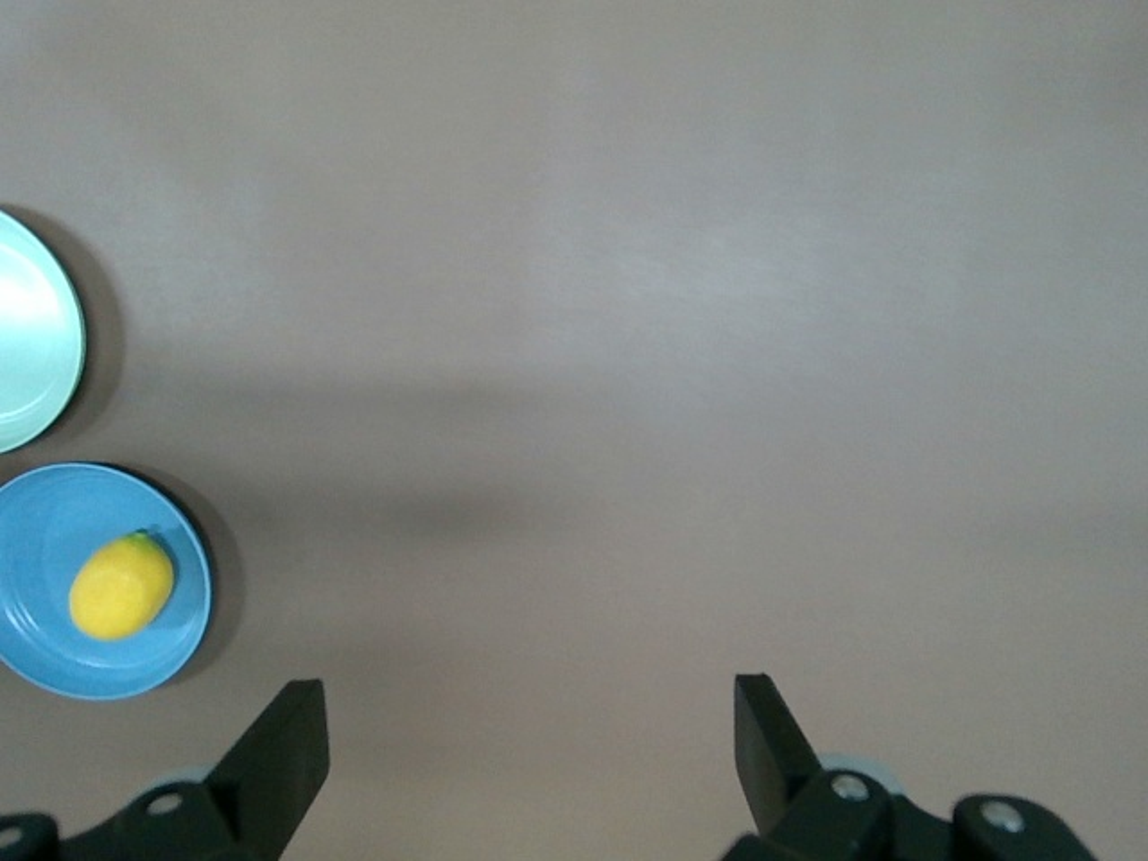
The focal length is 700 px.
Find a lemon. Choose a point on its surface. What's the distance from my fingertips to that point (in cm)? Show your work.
Where the fingertips would meet: at (532, 686), depth ≈ 16.4 cm
Lemon: at (121, 587), depth ≈ 51.3 cm
Ahead = object depth - fingertip depth = 51.3 - 16.4 = 34.9 cm
Right of the fingertips ≈ -33.0 cm
Down from the fingertips ≈ 5.5 cm
Total distance = √(ahead² + right² + down²) = √(34.9² + (-33.0)² + 5.5²) = 48.3 cm
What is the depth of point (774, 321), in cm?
53.1
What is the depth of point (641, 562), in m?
0.562
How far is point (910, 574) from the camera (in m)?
0.558
